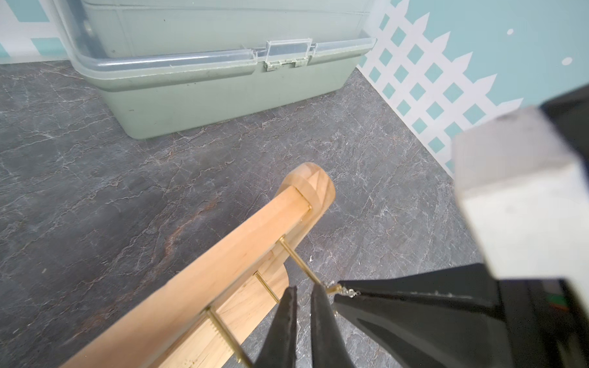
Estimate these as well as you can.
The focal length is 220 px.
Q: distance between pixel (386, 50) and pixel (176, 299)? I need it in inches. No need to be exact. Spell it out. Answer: Twenty-six inches.
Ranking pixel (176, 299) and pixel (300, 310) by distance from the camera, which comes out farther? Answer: Pixel (300, 310).
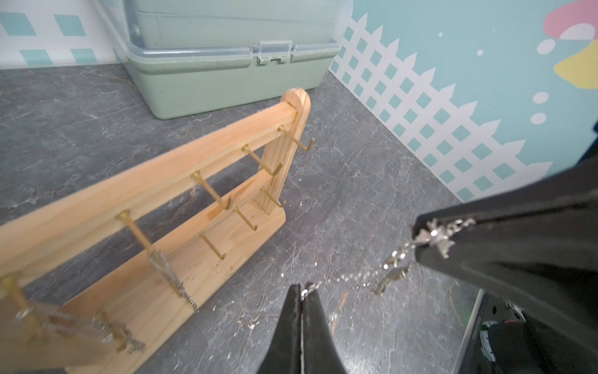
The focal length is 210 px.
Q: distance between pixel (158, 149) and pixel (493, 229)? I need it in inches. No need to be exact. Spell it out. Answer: Fifteen inches.
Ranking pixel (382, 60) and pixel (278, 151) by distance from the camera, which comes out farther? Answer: Pixel (382, 60).
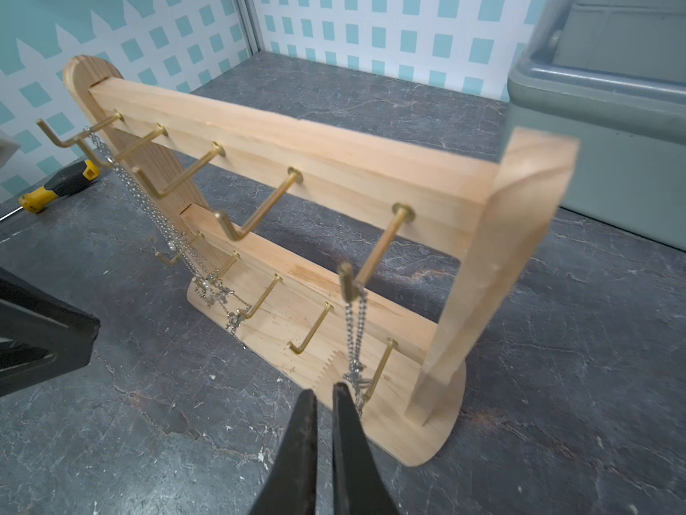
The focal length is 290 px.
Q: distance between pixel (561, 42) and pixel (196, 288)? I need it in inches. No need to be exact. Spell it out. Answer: Fourteen inches.
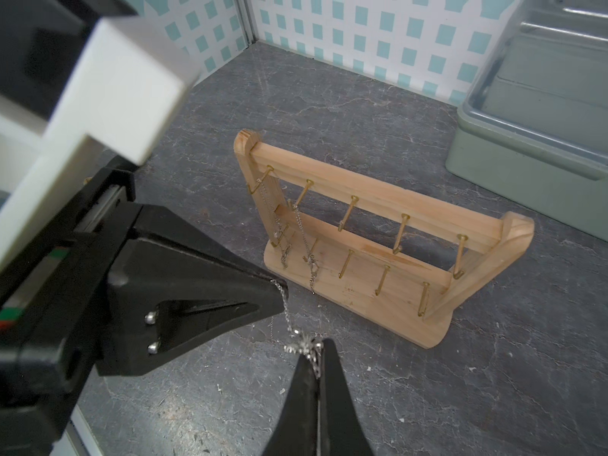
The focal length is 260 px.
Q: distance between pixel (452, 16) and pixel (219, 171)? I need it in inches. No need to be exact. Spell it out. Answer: Nineteen inches.
